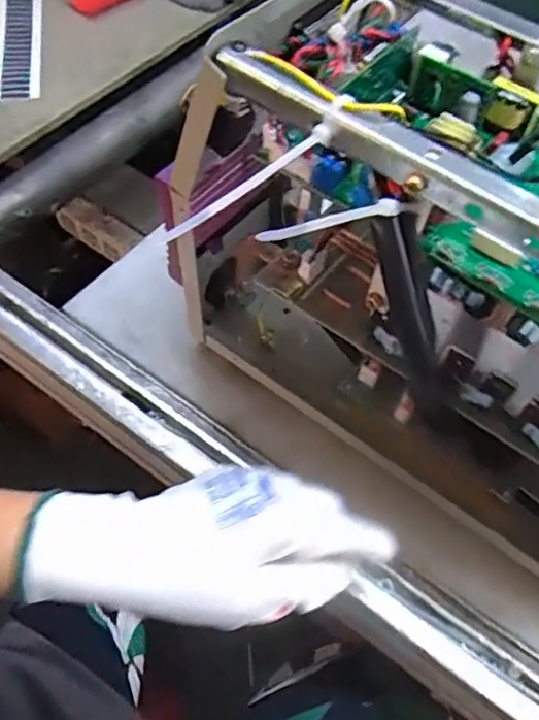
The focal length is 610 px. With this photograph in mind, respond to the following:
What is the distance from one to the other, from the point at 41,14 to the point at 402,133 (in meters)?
0.620

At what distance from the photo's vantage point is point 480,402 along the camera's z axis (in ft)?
1.060

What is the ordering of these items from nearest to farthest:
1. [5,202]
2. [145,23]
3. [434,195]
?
1. [434,195]
2. [5,202]
3. [145,23]

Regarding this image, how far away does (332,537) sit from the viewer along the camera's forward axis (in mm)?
307

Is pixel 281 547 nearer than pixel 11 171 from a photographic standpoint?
Yes

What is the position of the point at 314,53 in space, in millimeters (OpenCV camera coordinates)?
(21, -140, 276)

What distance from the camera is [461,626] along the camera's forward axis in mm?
372

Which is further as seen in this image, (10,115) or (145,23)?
(145,23)

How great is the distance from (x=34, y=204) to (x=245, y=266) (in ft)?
0.839

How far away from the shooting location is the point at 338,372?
434 millimetres

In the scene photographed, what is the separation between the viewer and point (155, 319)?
1.586 ft

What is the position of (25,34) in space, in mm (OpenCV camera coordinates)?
(-270, -359, 674)

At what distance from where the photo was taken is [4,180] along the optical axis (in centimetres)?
56.2

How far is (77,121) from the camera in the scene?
61.2 centimetres

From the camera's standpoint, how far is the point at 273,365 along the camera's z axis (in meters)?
0.452

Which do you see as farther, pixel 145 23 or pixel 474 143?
pixel 145 23

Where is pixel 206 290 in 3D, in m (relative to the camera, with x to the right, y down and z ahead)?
(-0.047, -0.052, 0.454)

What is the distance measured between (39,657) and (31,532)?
23.0cm

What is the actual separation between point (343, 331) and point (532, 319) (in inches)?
4.58

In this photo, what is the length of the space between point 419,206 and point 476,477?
220 millimetres

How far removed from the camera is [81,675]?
45.2cm

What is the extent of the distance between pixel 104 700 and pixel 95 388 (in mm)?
225

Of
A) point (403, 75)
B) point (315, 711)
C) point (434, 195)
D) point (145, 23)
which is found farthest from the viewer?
point (145, 23)
